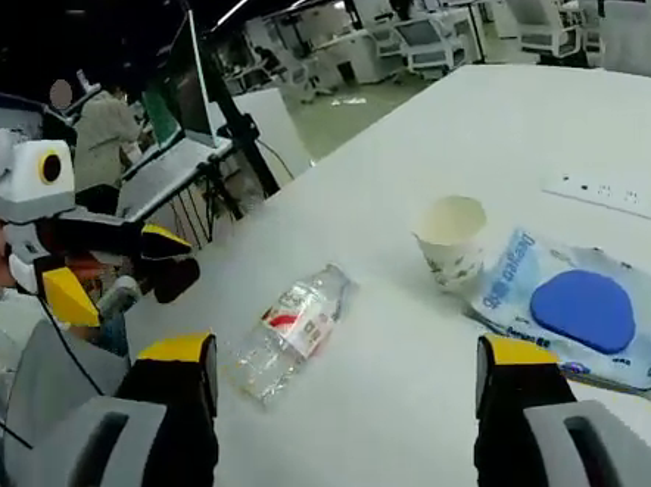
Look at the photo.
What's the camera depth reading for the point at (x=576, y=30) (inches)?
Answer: 57.3
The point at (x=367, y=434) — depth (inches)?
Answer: 8.8
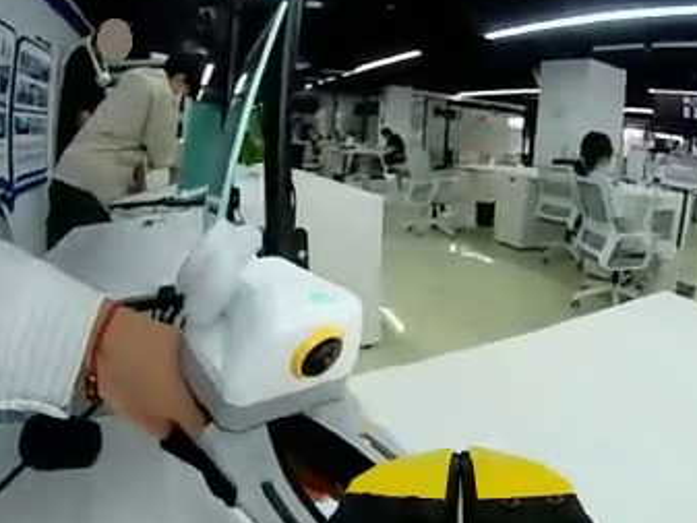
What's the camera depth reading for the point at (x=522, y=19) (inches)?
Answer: 158.3
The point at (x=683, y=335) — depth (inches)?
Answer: 21.1
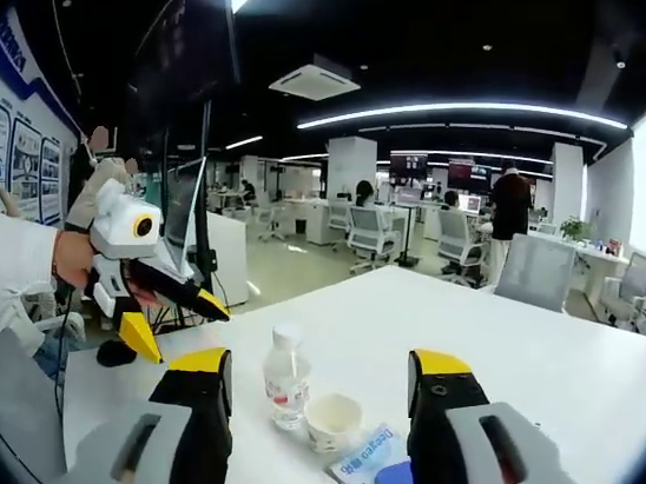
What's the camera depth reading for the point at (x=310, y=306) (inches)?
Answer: 26.9
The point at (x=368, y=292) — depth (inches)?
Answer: 31.1
